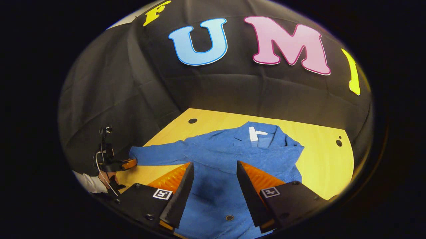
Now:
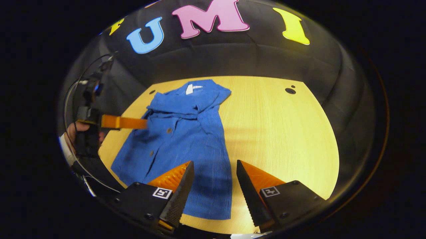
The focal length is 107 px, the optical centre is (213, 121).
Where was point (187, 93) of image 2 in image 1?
[251, 139]
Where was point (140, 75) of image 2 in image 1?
[177, 92]
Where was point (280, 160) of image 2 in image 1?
out of view
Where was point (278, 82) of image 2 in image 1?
[330, 132]
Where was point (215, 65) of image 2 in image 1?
[282, 107]
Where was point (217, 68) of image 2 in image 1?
[282, 110]
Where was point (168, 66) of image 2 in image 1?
[221, 93]
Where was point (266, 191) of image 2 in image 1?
on the gripper
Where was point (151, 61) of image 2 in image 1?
[199, 80]
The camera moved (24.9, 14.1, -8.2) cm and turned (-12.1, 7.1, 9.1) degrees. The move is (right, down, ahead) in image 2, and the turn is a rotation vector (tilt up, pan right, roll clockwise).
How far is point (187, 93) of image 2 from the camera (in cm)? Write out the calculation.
Match in image 1: (251, 139)
Lens distortion: too large to triangulate
Depth by eye ≈ 52.3 cm
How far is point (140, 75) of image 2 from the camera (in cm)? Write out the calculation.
Match in image 1: (177, 92)
Lens distortion: too large to triangulate
Depth by eye ≈ 67.4 cm
